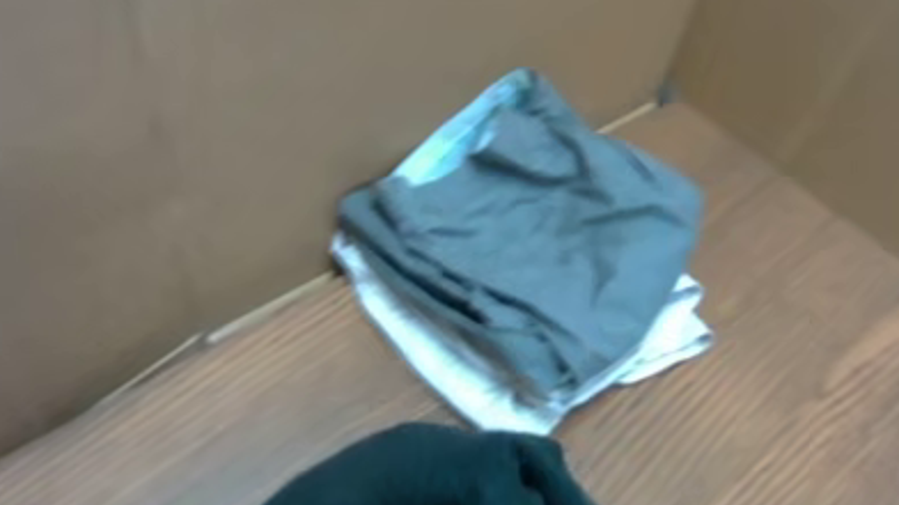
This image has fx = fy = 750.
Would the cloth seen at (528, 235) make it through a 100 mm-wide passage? No
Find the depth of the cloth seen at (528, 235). Close to 68 cm.
